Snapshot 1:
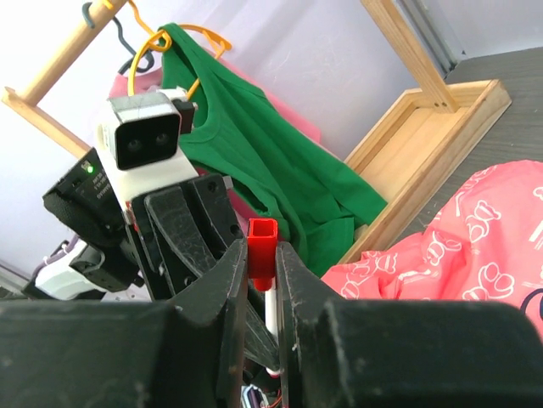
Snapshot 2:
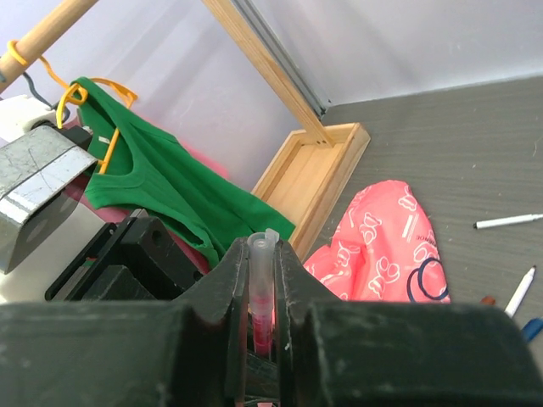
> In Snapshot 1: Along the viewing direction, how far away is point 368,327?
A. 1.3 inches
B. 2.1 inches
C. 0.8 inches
A
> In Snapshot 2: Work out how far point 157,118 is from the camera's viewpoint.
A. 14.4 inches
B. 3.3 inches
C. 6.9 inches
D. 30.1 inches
D
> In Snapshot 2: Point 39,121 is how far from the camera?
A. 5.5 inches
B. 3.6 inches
A
